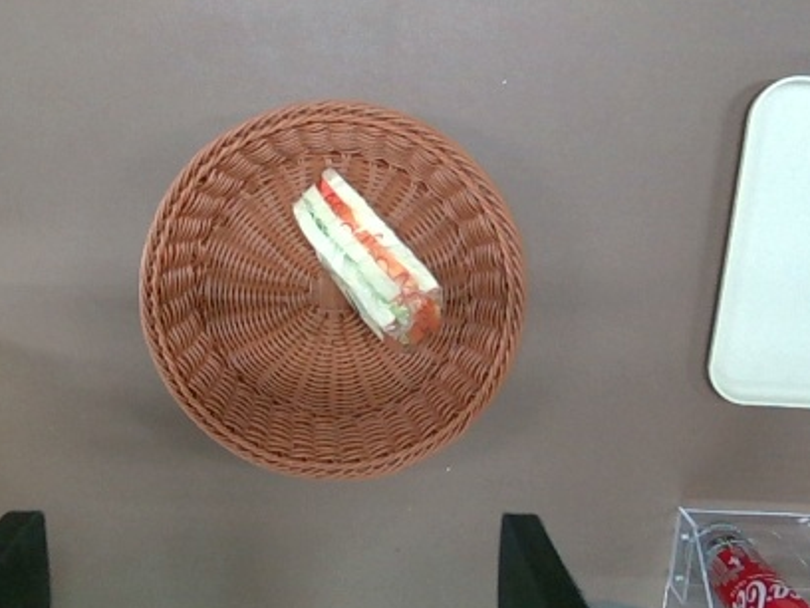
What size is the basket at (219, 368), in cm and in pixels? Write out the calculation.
Actual span ≈ 28.9 cm
Edge pixels: (139, 279), (522, 299)
Span in pixels = √((522 - 139)² + (299 - 279)²) = 384 px
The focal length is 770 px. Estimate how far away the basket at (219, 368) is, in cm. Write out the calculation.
Depth = focal length × actual span / span in pixels = 770 × 28.9 / 384 = 58.0 cm
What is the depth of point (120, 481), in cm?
67.2
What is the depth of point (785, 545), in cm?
66.3
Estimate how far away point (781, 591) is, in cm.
57.1
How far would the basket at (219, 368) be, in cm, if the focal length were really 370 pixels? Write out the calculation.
Depth = focal length × actual span / span in pixels = 370 × 28.9 / 384 = 27.8 cm
